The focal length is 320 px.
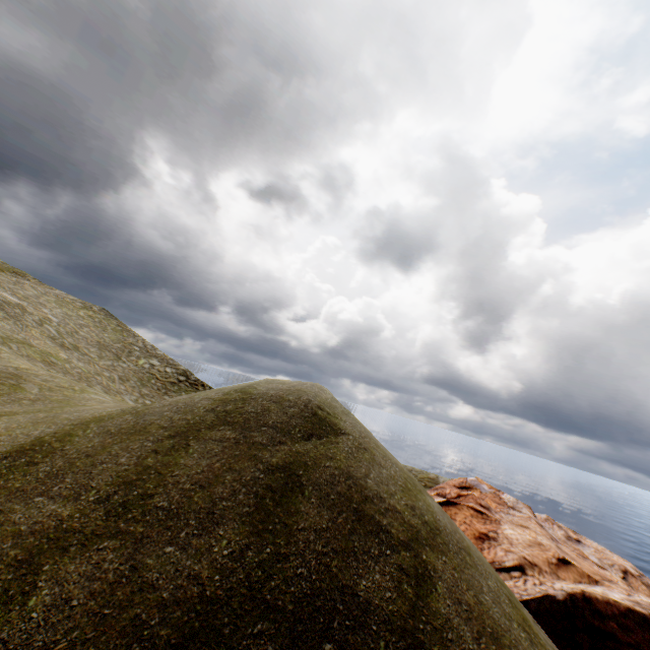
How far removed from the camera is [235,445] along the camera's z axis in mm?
8141

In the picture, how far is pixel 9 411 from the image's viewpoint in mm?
10133

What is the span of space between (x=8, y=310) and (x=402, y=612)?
30.8 meters

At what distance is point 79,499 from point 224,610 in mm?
3722

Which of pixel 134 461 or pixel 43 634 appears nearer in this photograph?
pixel 43 634

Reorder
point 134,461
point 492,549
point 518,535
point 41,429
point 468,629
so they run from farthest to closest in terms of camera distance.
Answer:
1. point 518,535
2. point 492,549
3. point 41,429
4. point 134,461
5. point 468,629

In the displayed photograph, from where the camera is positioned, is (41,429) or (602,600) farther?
(602,600)

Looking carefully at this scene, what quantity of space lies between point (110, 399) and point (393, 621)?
15.5 m

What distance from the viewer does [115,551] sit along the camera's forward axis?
218 inches

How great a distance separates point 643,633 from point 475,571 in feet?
31.0

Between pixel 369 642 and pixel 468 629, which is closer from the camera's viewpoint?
pixel 369 642

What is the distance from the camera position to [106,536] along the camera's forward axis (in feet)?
18.9

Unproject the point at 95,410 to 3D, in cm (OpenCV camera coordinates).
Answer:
(-746, 280, 1059)

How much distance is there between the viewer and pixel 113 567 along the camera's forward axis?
531 centimetres

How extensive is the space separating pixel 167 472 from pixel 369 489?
15.2 feet

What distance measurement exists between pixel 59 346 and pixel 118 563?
84.8ft

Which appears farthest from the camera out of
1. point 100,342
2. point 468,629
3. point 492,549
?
point 100,342

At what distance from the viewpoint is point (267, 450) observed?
26.5 ft

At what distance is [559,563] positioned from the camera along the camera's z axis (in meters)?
13.8

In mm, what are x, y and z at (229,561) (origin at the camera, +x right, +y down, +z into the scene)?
(-1661, 4087, 5625)

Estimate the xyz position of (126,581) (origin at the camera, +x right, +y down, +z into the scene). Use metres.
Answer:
(-3.14, 4.06, 5.14)

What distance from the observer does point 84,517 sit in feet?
19.9

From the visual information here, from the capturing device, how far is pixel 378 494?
775 cm
